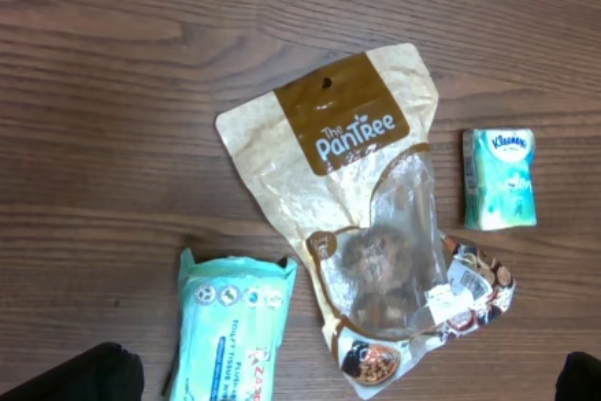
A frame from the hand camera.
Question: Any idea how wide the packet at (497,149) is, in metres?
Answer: 0.047 metres

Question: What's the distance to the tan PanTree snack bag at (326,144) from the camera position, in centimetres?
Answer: 28.5 centimetres

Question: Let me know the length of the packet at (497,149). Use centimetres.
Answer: 7.1 centimetres

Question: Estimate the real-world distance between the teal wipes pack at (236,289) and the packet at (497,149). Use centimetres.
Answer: 20.9 centimetres

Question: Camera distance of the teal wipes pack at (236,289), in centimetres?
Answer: 29.3 centimetres

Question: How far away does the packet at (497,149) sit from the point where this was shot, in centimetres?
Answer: 32.3 centimetres

